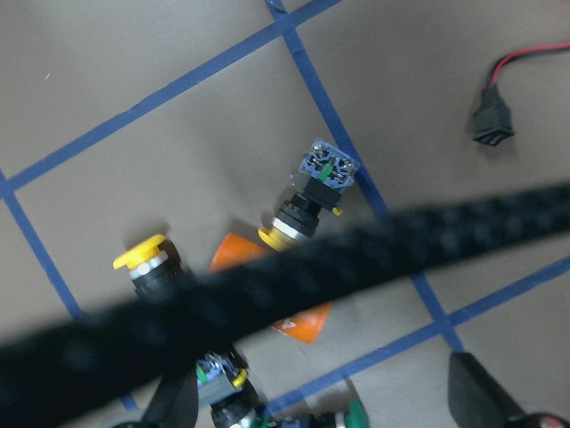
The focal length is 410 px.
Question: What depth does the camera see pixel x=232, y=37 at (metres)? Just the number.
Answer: 0.289

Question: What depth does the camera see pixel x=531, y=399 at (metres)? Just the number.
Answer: 0.302

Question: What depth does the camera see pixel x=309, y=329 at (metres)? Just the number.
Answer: 0.263

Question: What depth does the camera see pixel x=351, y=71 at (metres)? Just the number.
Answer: 0.287

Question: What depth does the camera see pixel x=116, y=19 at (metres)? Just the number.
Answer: 0.293

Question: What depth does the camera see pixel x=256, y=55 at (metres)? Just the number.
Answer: 0.290

